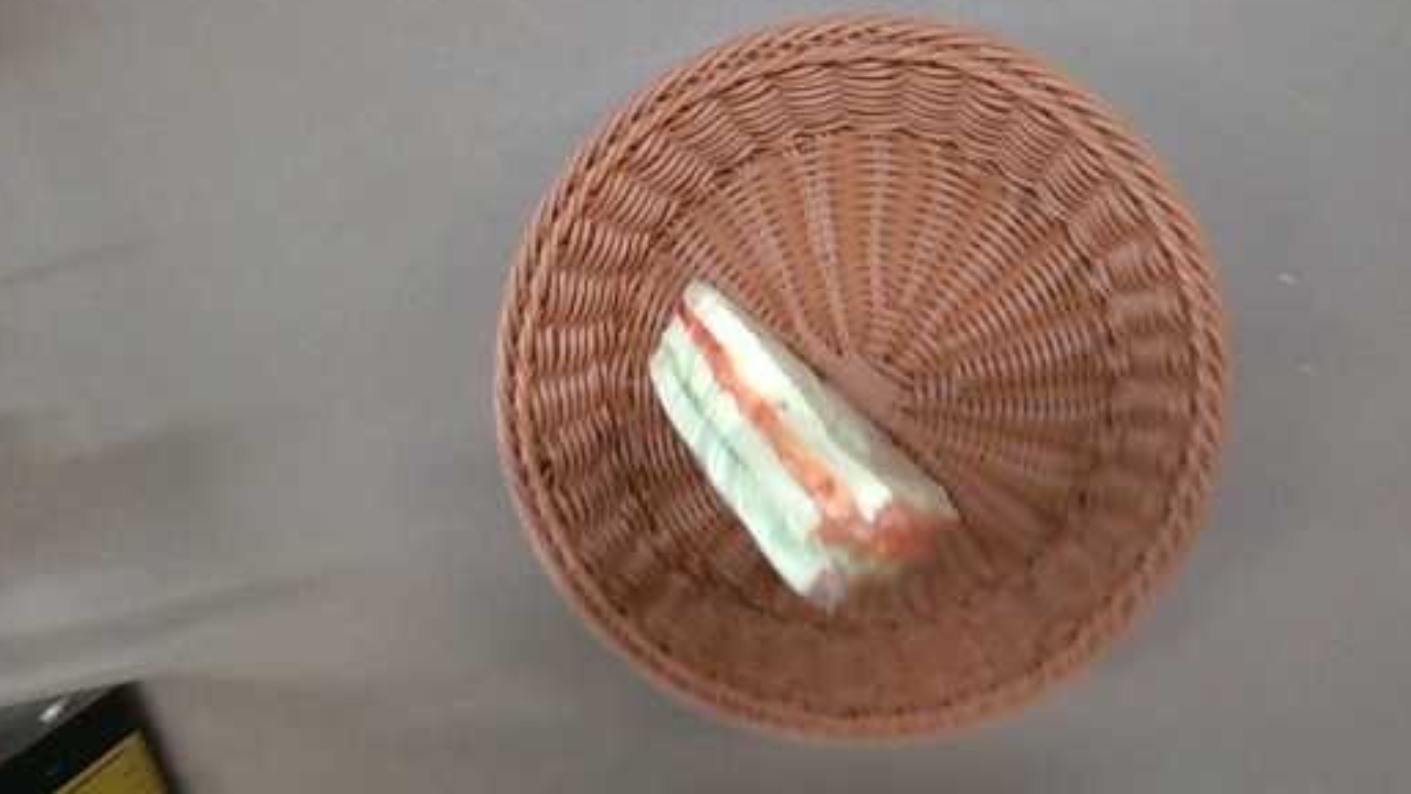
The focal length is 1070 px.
the basket at <1107, 185> breadth: 11in
